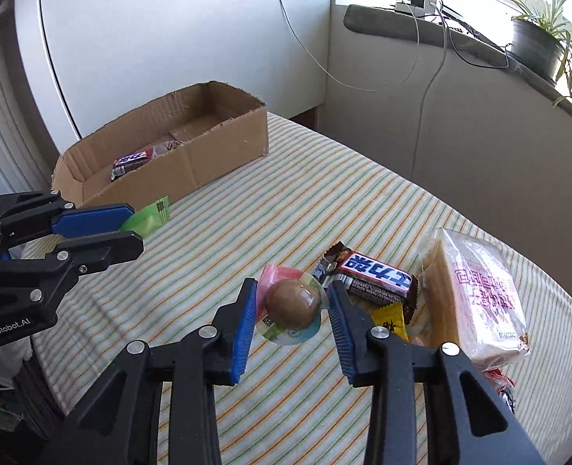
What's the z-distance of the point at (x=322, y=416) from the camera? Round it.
Estimated at 5 inches.
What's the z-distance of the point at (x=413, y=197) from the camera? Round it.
Estimated at 9 inches.
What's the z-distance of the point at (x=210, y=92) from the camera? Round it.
Estimated at 13 inches.
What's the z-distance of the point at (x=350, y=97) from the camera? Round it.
Estimated at 23 inches.
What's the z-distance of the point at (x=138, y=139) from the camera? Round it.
Estimated at 12 inches.
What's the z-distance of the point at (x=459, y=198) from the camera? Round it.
Estimated at 20 inches.
